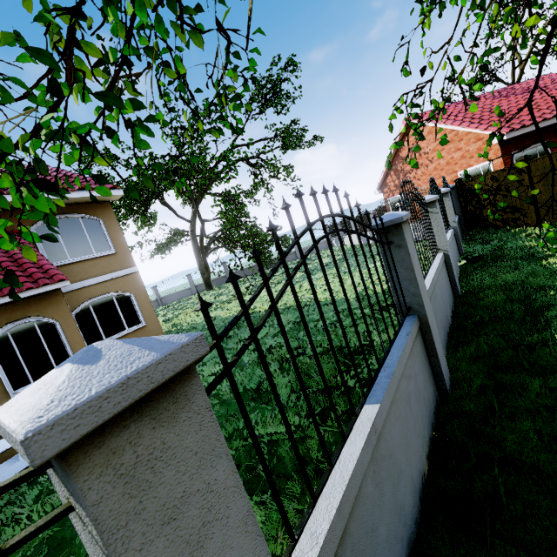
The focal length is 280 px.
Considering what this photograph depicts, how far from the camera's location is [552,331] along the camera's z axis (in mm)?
4215

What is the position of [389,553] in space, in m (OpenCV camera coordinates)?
(0.79, 1.94, 1.97)

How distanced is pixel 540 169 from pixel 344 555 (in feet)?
39.3

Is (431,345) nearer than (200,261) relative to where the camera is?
Yes

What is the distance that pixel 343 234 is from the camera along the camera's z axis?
83.7 ft

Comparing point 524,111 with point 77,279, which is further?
point 524,111

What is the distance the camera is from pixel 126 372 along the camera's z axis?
740mm

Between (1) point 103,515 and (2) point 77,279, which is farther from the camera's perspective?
(2) point 77,279

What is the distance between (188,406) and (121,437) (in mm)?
201

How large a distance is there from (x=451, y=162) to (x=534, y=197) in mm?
6851

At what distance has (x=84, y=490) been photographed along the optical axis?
65cm

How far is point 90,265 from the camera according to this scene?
9.91 metres

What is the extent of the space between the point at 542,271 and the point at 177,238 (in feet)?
103

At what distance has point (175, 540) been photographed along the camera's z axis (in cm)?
78

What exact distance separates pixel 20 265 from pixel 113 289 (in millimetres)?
3224

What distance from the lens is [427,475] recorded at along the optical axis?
2924 millimetres

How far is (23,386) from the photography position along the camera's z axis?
258 inches

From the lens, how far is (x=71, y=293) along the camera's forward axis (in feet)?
30.7

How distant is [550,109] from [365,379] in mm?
16459

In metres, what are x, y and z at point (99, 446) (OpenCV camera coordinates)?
(-0.44, 0.41, 0.69)

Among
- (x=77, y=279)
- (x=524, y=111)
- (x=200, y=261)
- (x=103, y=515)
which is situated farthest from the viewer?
(x=200, y=261)

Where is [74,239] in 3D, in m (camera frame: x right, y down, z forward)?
(-7.12, -1.35, 9.72)

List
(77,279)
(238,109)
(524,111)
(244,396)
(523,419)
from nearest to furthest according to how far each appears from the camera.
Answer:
(238,109) → (523,419) → (244,396) → (77,279) → (524,111)
